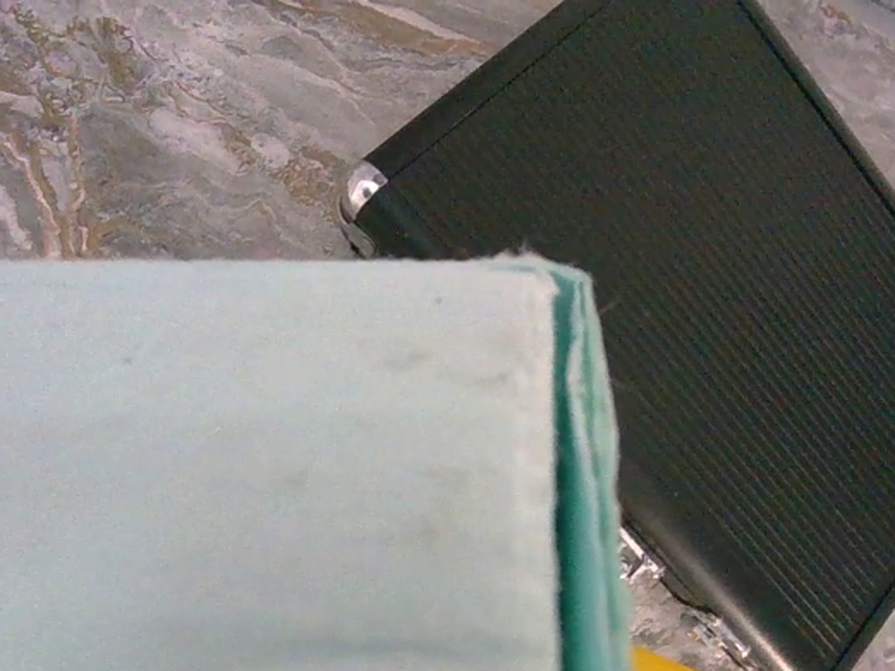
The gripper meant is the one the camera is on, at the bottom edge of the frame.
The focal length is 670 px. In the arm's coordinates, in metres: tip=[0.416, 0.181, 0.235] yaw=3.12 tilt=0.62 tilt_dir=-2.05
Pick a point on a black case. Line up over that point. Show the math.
Black case: at (821, 398)
Going straight down, the gripper lands at: (405, 557)
Error right in the image ≈ 0.182 m
Error up in the image ≈ 0.059 m
Image right, in the arm's axes = (cos(yaw), sin(yaw)) = (cos(3.12), sin(3.12)) = (-1.000, 0.022)
Image up, in the arm's axes = (-sin(yaw), cos(yaw)) = (-0.022, -1.000)
Move = error right * image right + error up * image up = 0.182 * (-1.000, 0.022) + 0.059 * (-0.022, -1.000) = (-0.183, -0.055) m
Target = tip + move = (0.416, 0.181) + (-0.183, -0.055) = (0.233, 0.126) m
Distance to move = sqrt((-0.183)^2 + (-0.055)^2) = 0.191 m
Lined up already (within 0.02 m)? 0.191 >= 0.02, so no
